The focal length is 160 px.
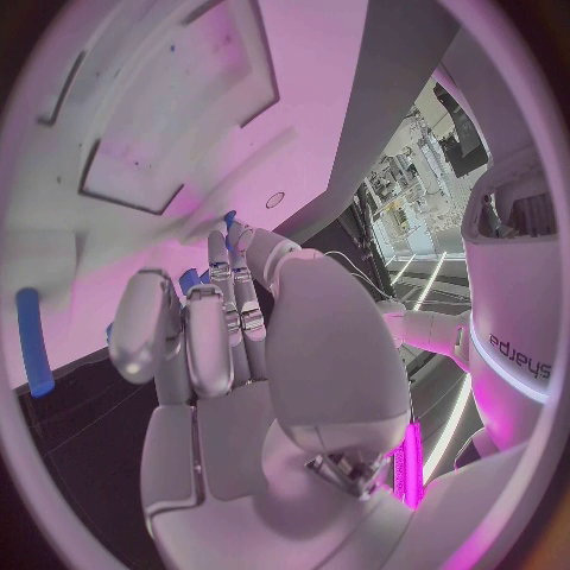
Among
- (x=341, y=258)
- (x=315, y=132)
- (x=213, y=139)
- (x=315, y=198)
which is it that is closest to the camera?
(x=213, y=139)

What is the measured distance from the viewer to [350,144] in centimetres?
14.9

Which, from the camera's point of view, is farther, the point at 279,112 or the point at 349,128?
the point at 349,128

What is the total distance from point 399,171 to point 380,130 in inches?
148.47

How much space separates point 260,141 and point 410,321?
1.680 feet

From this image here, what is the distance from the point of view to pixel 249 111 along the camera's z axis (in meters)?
0.046

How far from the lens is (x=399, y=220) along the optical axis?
2.871m

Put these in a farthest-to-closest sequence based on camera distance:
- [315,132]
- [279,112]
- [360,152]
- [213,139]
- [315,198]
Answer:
[315,198] > [360,152] > [315,132] > [279,112] > [213,139]

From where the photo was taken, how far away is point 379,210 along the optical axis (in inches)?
114.09

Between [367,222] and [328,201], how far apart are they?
16.43 inches

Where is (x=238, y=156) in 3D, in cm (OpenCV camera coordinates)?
(-2.4, -6.1, 8.2)

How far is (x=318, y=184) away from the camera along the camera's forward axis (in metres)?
0.205

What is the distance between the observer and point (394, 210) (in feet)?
9.454

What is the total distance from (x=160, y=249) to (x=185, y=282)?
5.9 centimetres

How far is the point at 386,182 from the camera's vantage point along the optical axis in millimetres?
2841

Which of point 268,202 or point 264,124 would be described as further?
point 268,202

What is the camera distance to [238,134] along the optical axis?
6.8 centimetres

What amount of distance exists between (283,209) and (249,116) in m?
0.158

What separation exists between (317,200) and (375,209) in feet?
11.883

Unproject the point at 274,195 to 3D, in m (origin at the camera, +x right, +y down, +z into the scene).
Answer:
(-0.004, -0.071, 0.151)

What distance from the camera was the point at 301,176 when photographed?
0.504 ft

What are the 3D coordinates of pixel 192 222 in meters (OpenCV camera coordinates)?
(-0.065, -0.037, 0.108)

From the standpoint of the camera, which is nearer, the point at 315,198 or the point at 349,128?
the point at 349,128
